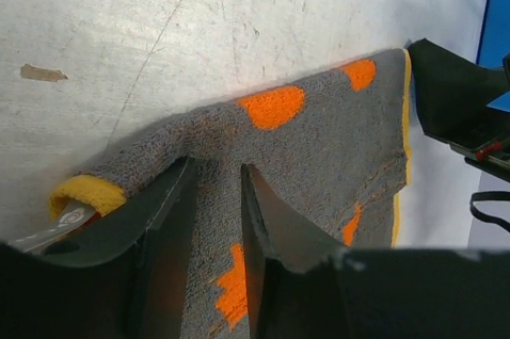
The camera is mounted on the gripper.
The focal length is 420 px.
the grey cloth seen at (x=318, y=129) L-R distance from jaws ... 1.9 inches to the right
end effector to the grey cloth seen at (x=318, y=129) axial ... 2.1 inches
